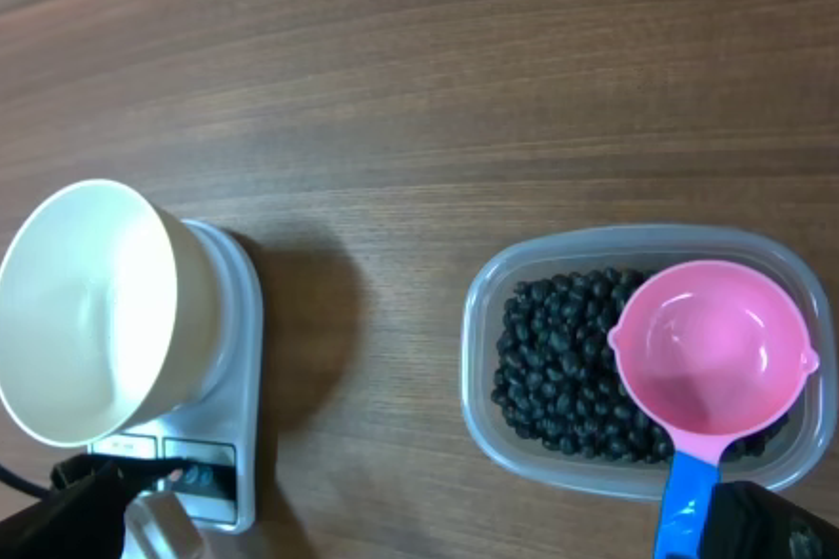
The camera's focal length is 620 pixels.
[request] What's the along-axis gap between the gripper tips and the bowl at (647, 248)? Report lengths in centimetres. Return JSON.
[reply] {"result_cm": 19.7}
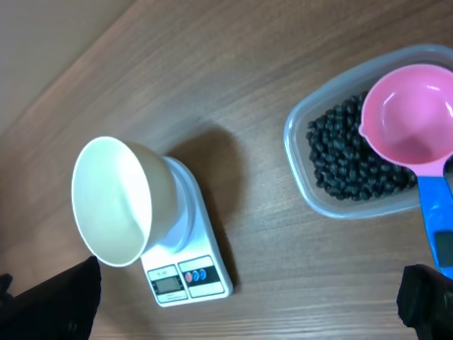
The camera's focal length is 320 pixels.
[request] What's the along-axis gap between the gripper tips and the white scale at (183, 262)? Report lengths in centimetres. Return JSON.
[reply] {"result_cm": 28.0}
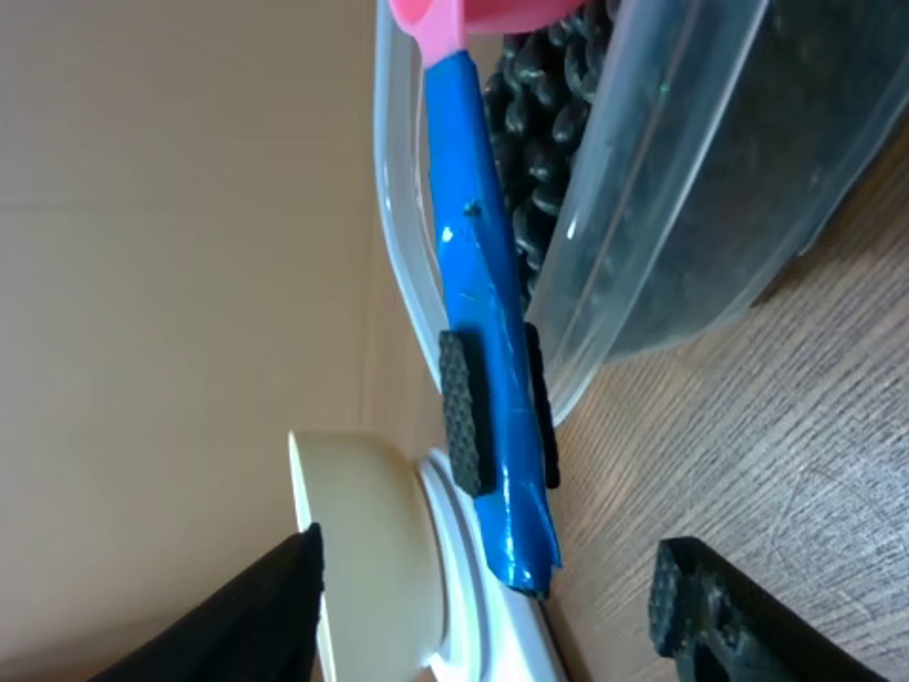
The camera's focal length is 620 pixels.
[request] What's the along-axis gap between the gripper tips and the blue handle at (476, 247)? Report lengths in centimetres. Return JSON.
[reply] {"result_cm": 2.0}
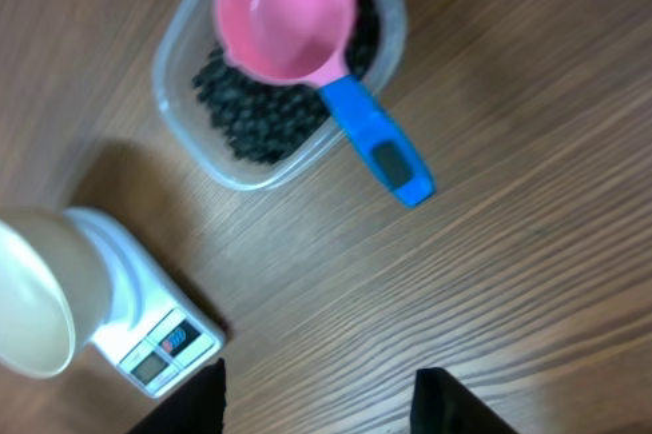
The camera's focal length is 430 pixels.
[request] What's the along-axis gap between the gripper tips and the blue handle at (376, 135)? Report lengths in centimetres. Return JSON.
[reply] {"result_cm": 16.4}
